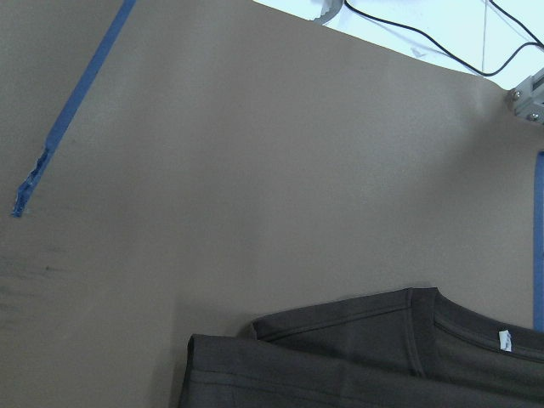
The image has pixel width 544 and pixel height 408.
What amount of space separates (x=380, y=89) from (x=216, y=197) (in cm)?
18.5

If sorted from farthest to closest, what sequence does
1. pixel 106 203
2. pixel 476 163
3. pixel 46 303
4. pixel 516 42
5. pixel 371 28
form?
pixel 516 42 → pixel 371 28 → pixel 476 163 → pixel 106 203 → pixel 46 303

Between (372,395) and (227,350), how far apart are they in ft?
0.34

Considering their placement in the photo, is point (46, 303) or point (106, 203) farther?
point (106, 203)

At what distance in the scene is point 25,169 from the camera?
28.0cm

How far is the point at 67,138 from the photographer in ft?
0.96

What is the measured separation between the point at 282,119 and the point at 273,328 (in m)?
0.17

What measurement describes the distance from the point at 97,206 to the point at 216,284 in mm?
101

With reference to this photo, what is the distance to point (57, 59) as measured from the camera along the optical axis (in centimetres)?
31.5

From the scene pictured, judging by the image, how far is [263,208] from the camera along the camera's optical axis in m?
0.30

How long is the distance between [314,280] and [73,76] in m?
0.25

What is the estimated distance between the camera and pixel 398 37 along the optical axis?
0.53m

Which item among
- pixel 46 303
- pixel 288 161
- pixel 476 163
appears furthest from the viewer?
pixel 476 163

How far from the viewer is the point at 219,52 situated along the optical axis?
0.34m

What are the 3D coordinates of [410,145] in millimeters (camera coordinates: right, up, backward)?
(122, 53, -348)

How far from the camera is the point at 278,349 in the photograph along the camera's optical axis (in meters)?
0.27

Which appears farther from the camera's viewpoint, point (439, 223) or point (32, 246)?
point (439, 223)

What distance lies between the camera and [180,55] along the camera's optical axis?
1.103 ft

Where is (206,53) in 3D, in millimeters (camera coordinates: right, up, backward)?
(-57, 133, -342)

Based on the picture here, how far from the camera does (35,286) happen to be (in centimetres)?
25.6

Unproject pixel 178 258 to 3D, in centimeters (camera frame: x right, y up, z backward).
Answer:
(-6.6, -3.7, -27.9)

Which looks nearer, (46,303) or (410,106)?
(46,303)

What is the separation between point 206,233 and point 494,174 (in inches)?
10.22
